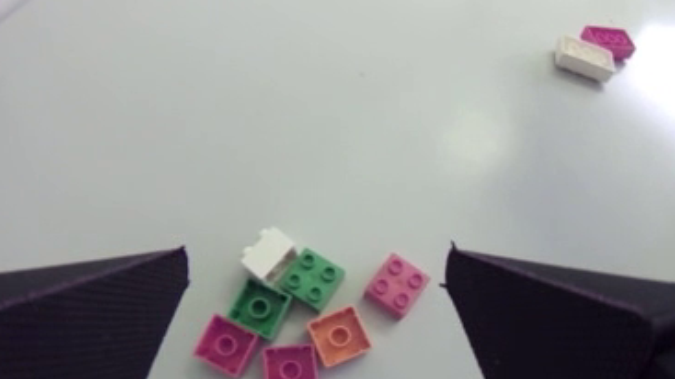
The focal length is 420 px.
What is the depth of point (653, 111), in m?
0.336
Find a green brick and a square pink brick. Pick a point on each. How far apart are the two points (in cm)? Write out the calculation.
Green brick: at (309, 280), depth ≈ 25.9 cm
Square pink brick: at (228, 344), depth ≈ 24.4 cm
Offset across the image ≈ 6.6 cm
Depth offset = 25.9 − 24.4 = 1.5 cm
Total distance = √(offset across the image² + depth offset²) = √(6.6² + 1.5²) = 6.8 cm
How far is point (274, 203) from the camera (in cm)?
31.0
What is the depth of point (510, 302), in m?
0.078
